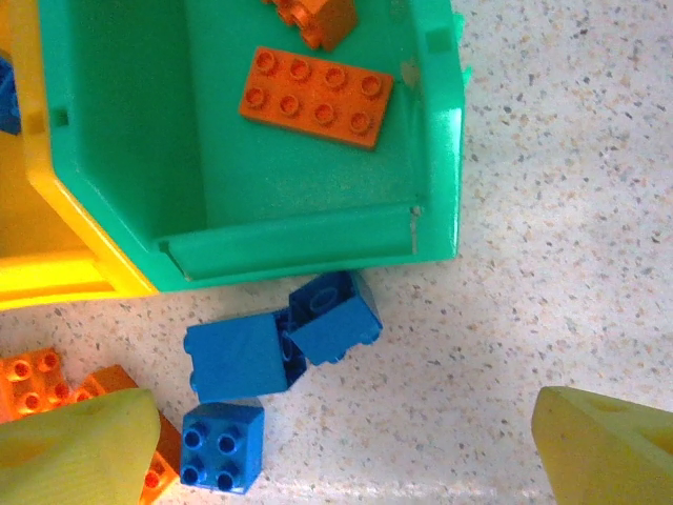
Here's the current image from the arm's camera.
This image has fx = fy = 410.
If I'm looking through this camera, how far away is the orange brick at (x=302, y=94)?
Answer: approximately 0.180 m
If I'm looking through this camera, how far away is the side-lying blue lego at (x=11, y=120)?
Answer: approximately 0.200 m
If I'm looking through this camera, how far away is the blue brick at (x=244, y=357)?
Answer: approximately 0.162 m
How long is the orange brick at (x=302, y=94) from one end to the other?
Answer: approximately 0.063 m
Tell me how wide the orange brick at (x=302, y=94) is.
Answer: approximately 0.032 m
